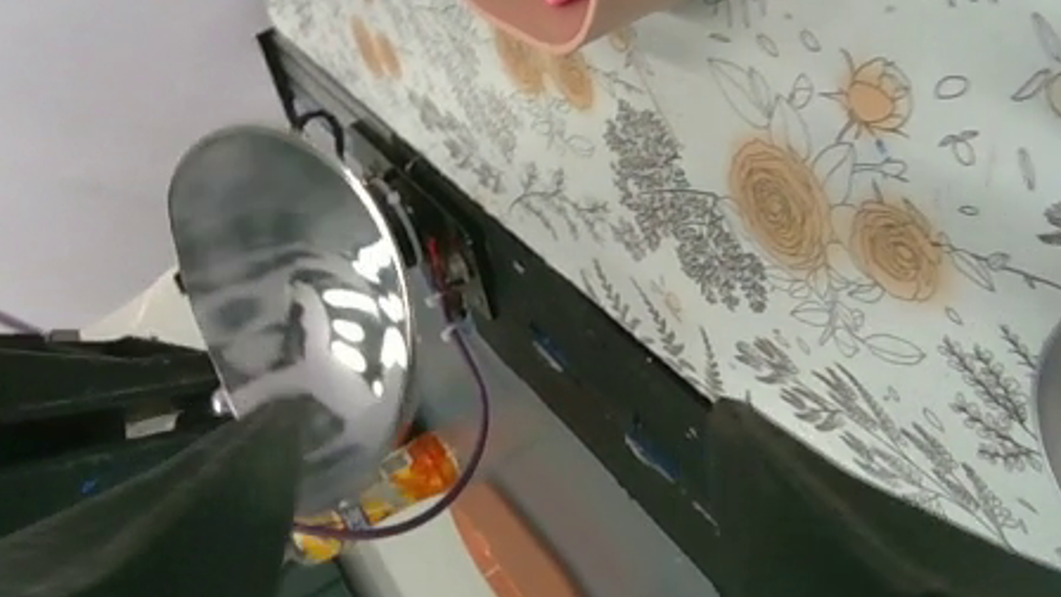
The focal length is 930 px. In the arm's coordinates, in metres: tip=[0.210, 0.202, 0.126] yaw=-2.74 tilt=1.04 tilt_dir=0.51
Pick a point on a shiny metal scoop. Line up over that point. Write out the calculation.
Shiny metal scoop: pixel (292, 271)
Where the gripper would land: (1003, 155)
Error right in the picture ≈ -0.055 m
Error up in the picture ≈ -0.014 m
Picture right, in the arm's axes = (cos(yaw), sin(yaw)) = (cos(-2.74), sin(-2.74)) = (-0.920, -0.391)
Picture up, in the arm's axes = (-sin(yaw), cos(yaw)) = (0.391, -0.920)
Move = error right × picture right + error up × picture up = -0.055 × (-0.920, -0.391) + (-0.014) × (0.391, -0.920) = (0.045, 0.034) m
Goal = tip + move = (0.210, 0.202) + (0.045, 0.034) = (0.255, 0.236) m
Length of the move = √(0.045² + 0.034²) = 0.056 m
Lined up before the move (within 0.02 m)? 0.056 ≥ 0.02, so no
